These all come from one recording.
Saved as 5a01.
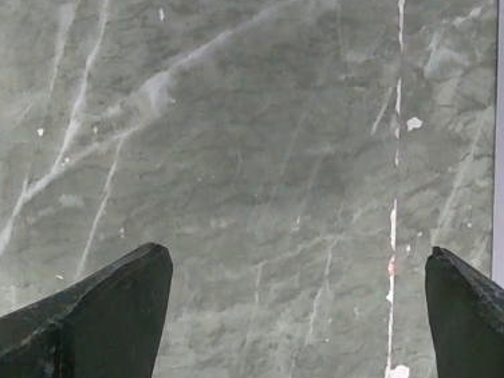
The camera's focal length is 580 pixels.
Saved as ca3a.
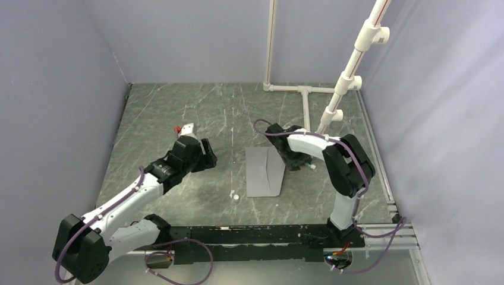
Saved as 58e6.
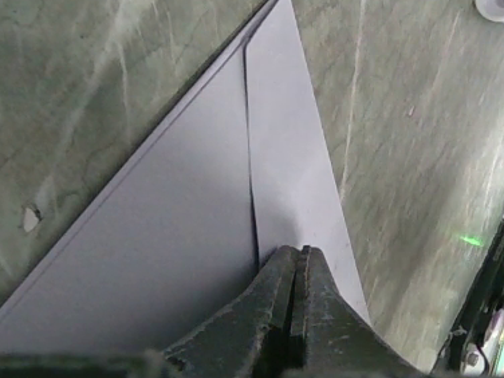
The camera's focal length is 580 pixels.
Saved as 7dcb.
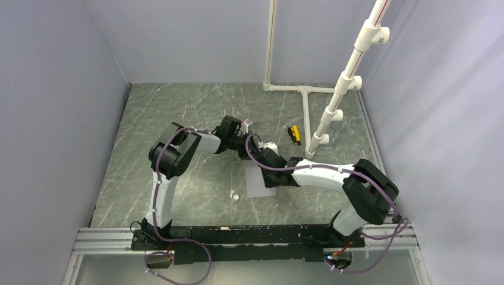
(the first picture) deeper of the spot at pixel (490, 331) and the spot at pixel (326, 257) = The spot at pixel (326, 257)
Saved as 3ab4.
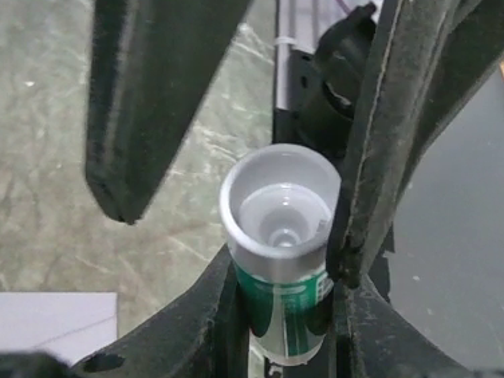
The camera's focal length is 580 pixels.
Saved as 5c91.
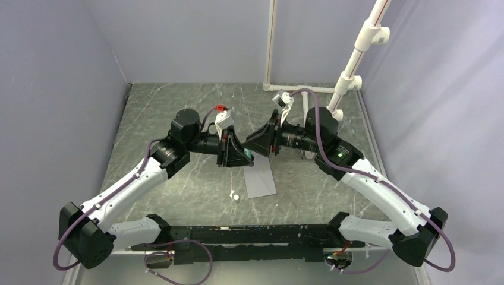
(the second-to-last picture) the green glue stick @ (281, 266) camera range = 10 cm
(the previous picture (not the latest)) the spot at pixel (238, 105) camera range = 56 cm
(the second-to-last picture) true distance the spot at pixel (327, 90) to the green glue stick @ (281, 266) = 44 cm
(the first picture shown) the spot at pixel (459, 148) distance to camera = 28 cm
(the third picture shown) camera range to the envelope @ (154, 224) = 11 cm
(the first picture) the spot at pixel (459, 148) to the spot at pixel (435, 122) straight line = 2 cm
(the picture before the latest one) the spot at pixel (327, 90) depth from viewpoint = 52 cm
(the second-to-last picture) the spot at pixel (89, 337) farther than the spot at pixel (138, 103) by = 32 cm
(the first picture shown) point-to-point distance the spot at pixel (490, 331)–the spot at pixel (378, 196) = 19 cm
